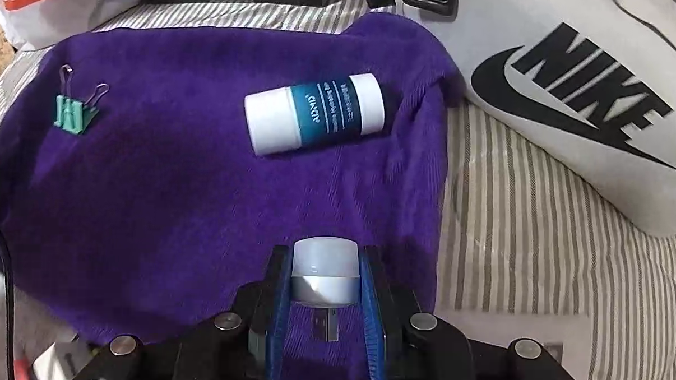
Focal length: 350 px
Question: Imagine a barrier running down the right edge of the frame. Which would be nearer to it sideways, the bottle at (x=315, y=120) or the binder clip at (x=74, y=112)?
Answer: The bottle

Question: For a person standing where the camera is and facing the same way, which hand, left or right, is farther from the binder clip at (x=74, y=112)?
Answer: Right

